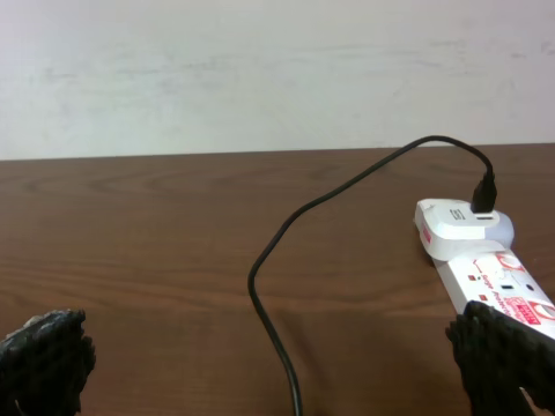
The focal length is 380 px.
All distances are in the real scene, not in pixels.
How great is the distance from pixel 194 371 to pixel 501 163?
0.478 meters

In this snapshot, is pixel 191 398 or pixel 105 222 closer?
pixel 191 398

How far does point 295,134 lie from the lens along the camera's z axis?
0.605 m

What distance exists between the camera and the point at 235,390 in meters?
0.263

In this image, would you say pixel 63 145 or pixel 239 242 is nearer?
pixel 239 242

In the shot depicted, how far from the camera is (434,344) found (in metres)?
0.285

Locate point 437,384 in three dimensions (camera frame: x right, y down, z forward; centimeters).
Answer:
(10.8, 12.0, 25.9)

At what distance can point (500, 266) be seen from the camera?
31.8 centimetres

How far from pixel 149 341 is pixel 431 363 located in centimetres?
21.7

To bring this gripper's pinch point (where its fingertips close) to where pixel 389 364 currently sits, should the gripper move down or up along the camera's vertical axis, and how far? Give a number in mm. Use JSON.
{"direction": "down", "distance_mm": 78}

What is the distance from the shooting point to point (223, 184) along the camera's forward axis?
53.0 centimetres

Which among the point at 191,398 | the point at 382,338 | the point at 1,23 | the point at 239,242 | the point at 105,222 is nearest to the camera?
the point at 191,398

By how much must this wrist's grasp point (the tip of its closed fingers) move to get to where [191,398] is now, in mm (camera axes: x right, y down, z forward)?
(-56, 99, 165)

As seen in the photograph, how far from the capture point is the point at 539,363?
0.070 m

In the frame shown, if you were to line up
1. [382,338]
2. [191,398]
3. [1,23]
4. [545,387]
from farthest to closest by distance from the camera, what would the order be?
[1,23], [382,338], [191,398], [545,387]

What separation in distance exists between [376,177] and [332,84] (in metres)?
0.159

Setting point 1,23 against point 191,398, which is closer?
point 191,398

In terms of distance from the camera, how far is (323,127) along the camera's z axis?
59.7cm

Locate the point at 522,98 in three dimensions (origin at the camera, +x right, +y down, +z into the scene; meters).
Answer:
(0.356, -0.160, 0.559)

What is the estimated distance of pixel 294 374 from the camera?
26.8 centimetres

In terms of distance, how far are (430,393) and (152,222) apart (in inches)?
13.63

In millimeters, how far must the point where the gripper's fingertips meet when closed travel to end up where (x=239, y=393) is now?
192

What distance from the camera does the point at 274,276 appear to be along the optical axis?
1.181 ft

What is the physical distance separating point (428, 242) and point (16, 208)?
53.6 cm

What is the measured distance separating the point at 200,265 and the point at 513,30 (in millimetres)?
512

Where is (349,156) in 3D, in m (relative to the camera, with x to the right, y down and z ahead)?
(0.109, -0.079, 0.577)

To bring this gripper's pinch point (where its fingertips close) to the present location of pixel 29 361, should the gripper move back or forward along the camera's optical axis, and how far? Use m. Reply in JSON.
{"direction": "back", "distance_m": 0.025}
